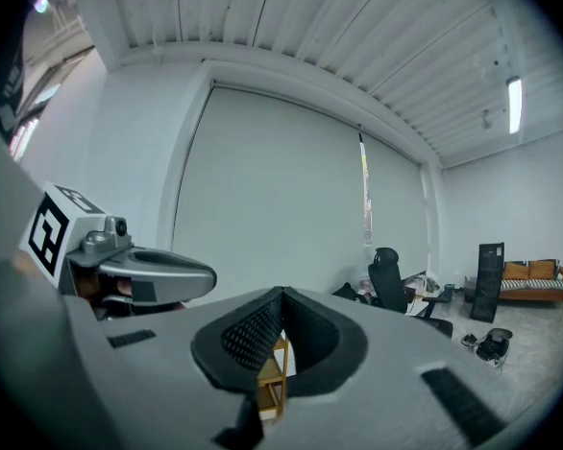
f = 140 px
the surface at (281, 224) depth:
1145 millimeters
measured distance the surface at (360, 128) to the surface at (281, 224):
1662 millimeters
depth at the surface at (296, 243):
1179 millimeters
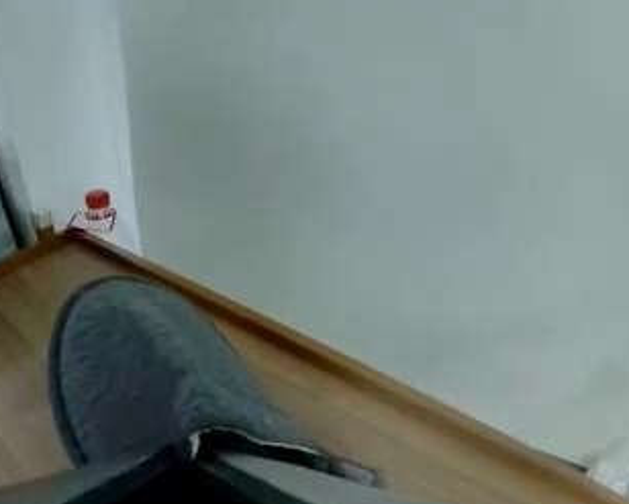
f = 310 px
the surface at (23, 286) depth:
209 millimeters
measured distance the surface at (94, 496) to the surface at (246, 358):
178 millimeters
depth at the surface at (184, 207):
408 millimeters
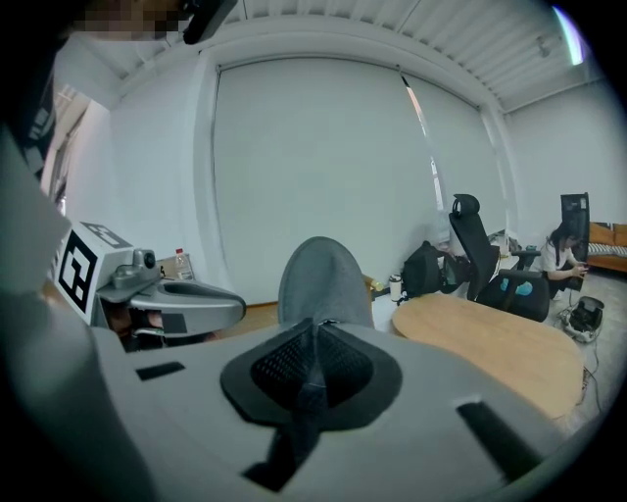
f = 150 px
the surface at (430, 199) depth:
1073 millimeters
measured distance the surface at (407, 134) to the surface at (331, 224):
1071 millimeters
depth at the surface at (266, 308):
703 millimeters
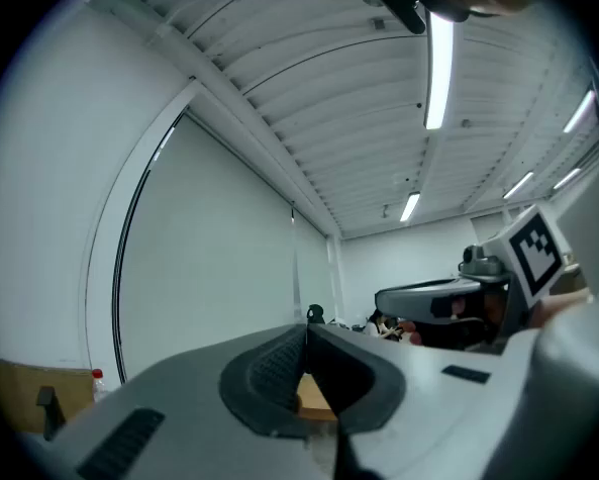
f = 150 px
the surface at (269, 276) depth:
1502 millimeters
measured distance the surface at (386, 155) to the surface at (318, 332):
2518 millimeters
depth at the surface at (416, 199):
2222 millimeters
